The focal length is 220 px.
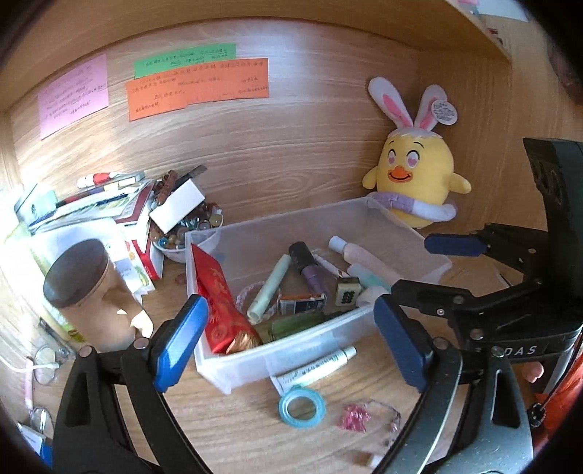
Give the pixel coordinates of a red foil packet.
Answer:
(219, 292)

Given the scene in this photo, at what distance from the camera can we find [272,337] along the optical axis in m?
0.186

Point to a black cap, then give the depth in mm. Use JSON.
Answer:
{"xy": [308, 261], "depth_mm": 278}

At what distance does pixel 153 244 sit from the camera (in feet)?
0.860

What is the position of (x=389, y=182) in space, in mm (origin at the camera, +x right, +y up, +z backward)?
(165, 91, -347)

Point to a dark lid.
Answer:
(82,288)

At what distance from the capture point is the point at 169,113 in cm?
24.8

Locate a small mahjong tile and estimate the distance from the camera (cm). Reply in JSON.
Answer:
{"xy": [348, 292], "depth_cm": 23.2}

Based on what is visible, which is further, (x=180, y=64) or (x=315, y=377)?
(x=180, y=64)

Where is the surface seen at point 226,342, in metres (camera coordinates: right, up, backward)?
(-0.050, -0.082, -0.154)

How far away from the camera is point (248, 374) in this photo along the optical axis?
0.162 metres

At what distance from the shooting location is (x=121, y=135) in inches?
9.08

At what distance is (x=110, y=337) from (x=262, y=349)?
16.5cm

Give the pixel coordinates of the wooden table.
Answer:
[255,430]

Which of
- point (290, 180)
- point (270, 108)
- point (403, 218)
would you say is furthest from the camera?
point (290, 180)

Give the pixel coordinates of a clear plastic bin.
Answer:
(399, 225)

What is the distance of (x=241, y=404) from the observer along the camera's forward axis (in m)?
0.159

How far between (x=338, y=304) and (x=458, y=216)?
31.6 cm

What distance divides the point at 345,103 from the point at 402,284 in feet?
1.083

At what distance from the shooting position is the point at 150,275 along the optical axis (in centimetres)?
25.5

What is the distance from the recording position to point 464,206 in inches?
13.13

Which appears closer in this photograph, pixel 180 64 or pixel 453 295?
pixel 453 295

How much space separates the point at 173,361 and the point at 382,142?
47.1cm
